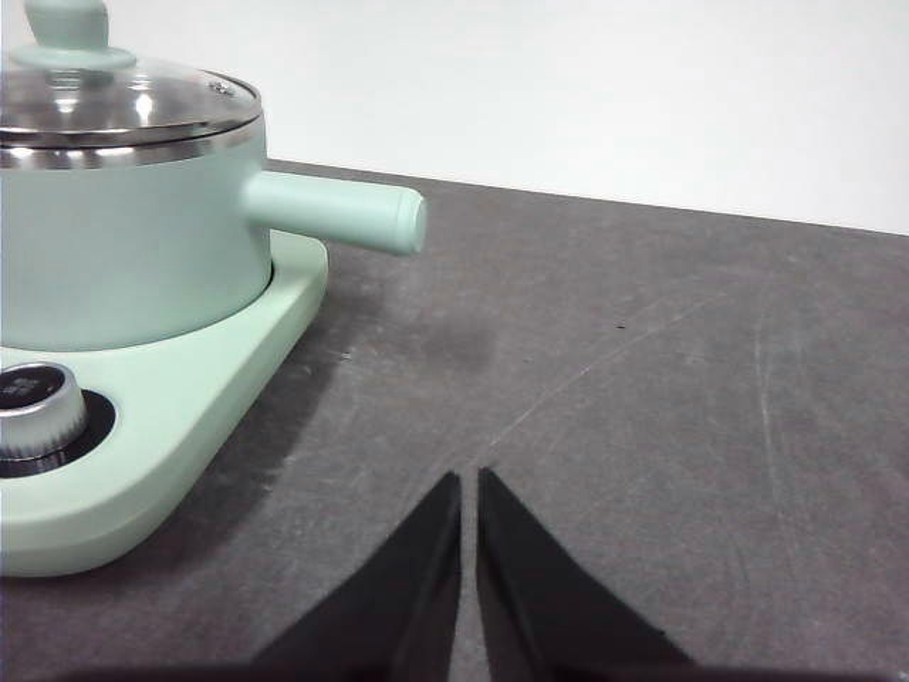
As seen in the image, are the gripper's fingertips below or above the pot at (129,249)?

In the image, the gripper's fingertips are below the pot at (129,249).

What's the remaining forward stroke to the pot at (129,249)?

Approximately 0.159 metres.

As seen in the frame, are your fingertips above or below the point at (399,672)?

The fingertips appear above the point at (399,672) in the frame.

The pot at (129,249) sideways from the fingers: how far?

Approximately 0.140 metres to the left.

